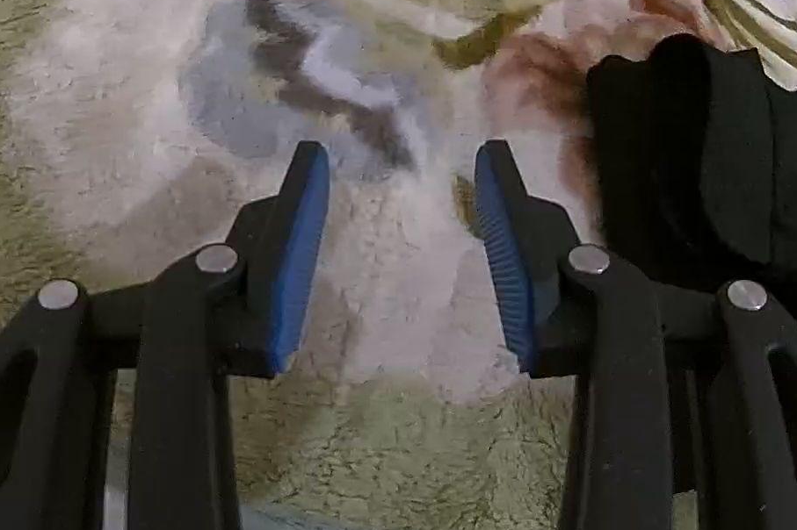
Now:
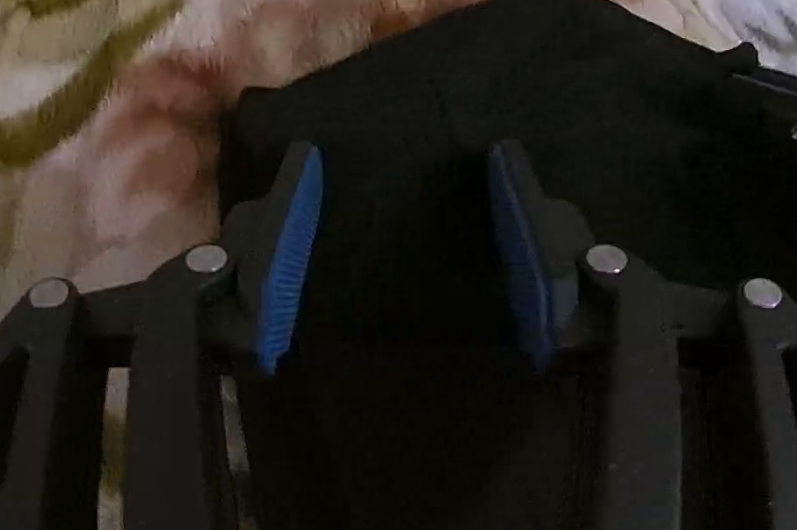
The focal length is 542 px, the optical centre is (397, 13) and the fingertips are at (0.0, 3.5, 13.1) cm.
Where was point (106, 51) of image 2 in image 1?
[497, 22]
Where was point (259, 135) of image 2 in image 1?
[625, 81]
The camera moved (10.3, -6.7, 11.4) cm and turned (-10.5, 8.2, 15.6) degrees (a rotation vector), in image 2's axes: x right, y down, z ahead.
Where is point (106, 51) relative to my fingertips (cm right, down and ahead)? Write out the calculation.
Same point in image 1: (497, 22)
Lens distortion: too large to triangulate
Estimated depth ≈ 16.2 cm
Right of the camera ≈ -9.7 cm
Down from the camera ≈ 1.3 cm
From the fingertips = (right, down, depth) - fingertips = (-9.7, 1.3, 16.2) - (0.0, 3.5, 13.1) = (-9.7, -2.2, 3.1) cm
Would closing now pinch that exact spot? no
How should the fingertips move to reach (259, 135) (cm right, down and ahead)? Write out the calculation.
Same point in image 1: (625, 81)
Lens distortion: too large to triangulate
Estimated depth ≈ 12.9 cm
Right of the camera ≈ -3.4 cm
Down from the camera ≈ 3.0 cm
From the fingertips = (right, down, depth) - fingertips = (-3.4, 3.0, 12.9) - (0.0, 3.5, 13.1) = (-3.4, -0.5, -0.2) cm
Would closing now pinch that exact spot? maybe
